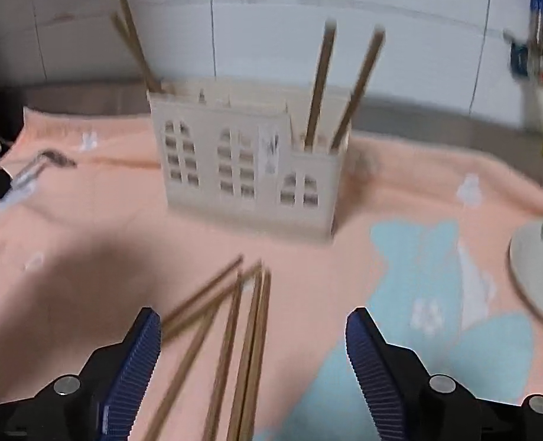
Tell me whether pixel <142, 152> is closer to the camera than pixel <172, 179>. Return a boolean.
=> False
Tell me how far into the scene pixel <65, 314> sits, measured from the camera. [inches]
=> 11.4
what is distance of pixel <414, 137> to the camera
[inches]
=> 16.0
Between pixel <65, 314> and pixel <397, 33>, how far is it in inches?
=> 18.0
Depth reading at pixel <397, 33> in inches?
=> 14.2
